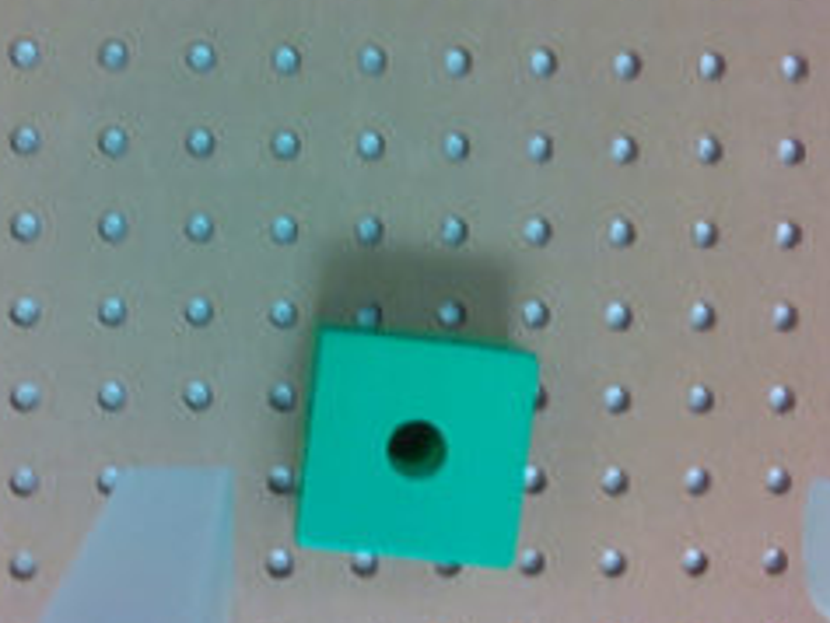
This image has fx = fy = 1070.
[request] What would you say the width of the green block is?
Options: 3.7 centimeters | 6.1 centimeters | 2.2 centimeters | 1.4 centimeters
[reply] 6.1 centimeters
